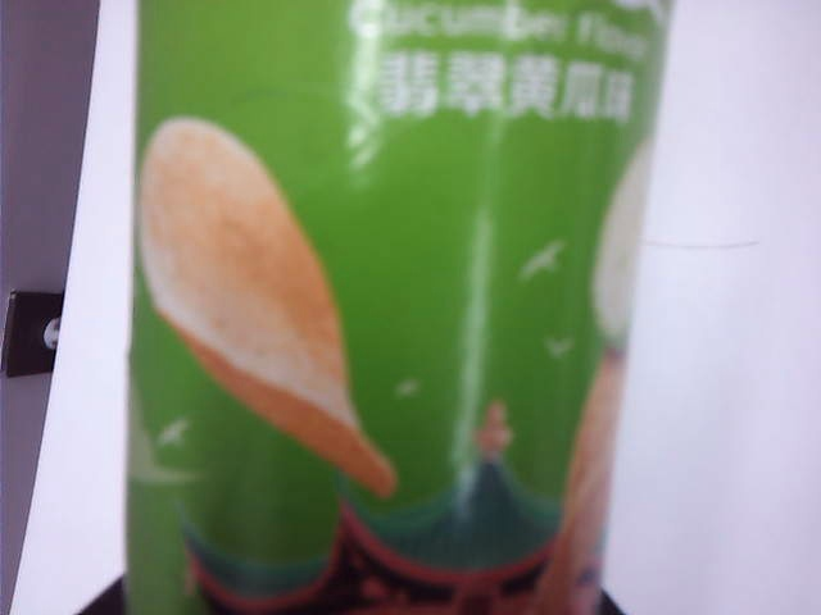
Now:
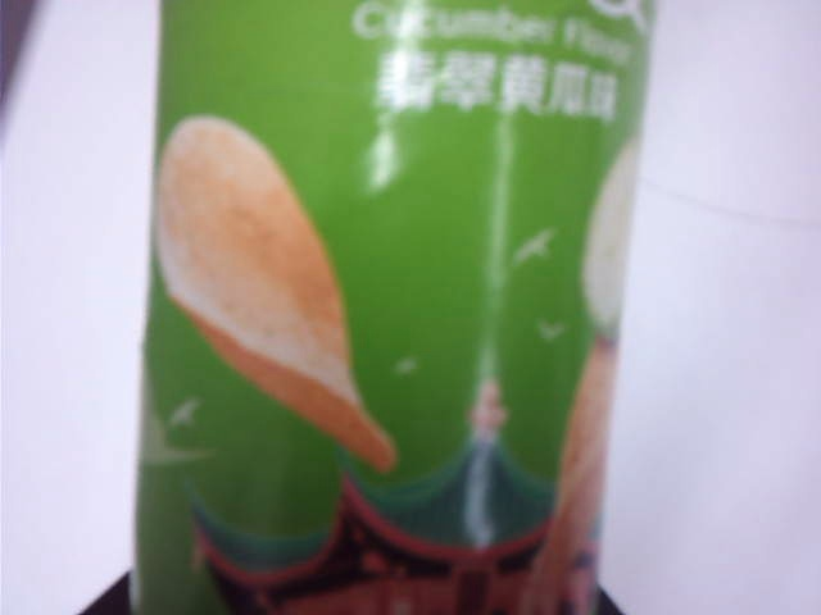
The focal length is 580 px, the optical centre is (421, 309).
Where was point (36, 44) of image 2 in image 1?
[85, 206]
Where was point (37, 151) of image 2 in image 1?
[99, 292]
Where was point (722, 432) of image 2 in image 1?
[700, 441]
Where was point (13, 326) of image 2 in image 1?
[100, 436]
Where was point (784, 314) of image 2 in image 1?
[735, 328]
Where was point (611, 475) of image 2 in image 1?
[609, 493]
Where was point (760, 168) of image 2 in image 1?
[688, 204]
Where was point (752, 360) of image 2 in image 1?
[714, 373]
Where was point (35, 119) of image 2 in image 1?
[93, 266]
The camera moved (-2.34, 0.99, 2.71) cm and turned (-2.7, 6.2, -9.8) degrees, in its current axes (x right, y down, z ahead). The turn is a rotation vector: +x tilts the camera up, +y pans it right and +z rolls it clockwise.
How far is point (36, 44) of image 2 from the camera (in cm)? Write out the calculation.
Match in image 1: (85, 206)
Lens distortion: small
Without the rotation = (85, 206) rotated by (2.7, -6.2, 9.8) degrees = (18, 103)
Shift in y = 103 − 44 = 59 px
Pixels from centre = 103 − 309 = -206 px
Depth = (focal length × move down − pixels from centre × move ahead) / shift = (580 × 0.99 − (-206) × 2.71) / 59 = (574.2 − (-558.26)) / 59 = 1132.46 / 59 = 19.2 cm
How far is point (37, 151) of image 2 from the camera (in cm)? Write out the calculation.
Match in image 1: (99, 292)
Lens distortion: small
Without the rotation = (99, 292) rotated by (2.7, -6.2, 9.8) degrees = (21, 198)
Shift in y = 198 − 151 = 47 px
Pixels from centre = 198 − 309 = -111 px
Depth = (focal length × move down − pixels from centre × move ahead) / shift = (580 × 0.99 − (-111) × 2.71) / 47 = (574.2 − (-300.81)) / 47 = 875.01 / 47 = 18.6 cm
